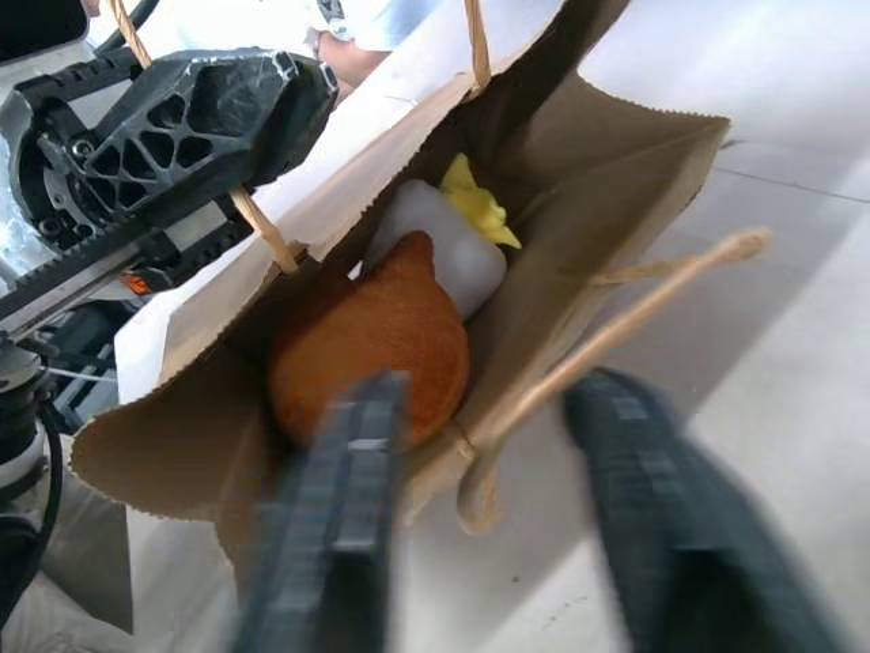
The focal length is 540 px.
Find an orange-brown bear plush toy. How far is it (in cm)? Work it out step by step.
Pixel: (394, 320)
Edge pixels: (271, 395), (461, 320)
Span in the image = √((461 - 271)² + (395 - 320)²) = 204 px
Physical span ≈ 6.4 cm
Depth = focal length × physical span / span in the image = 540 × 6.4 / 204 = 16.9 cm
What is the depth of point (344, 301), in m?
0.167
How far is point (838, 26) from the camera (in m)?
0.248
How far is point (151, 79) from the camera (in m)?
0.118
